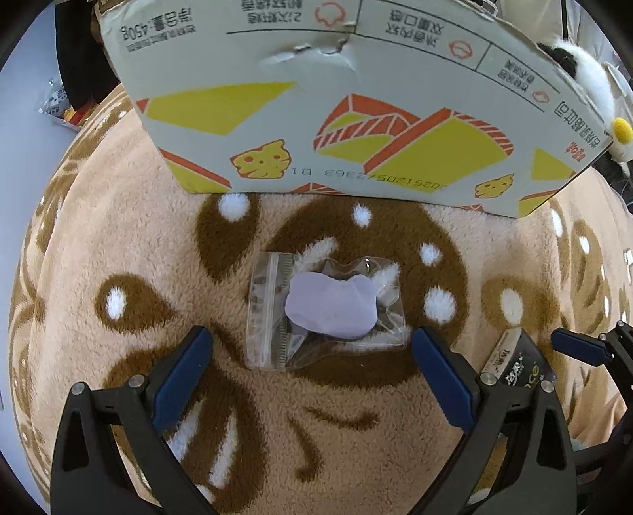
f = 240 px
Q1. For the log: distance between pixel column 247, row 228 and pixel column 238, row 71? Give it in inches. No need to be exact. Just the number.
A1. 3

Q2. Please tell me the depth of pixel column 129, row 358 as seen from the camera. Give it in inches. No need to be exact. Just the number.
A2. 4

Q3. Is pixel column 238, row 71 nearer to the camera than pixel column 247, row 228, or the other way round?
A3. pixel column 238, row 71

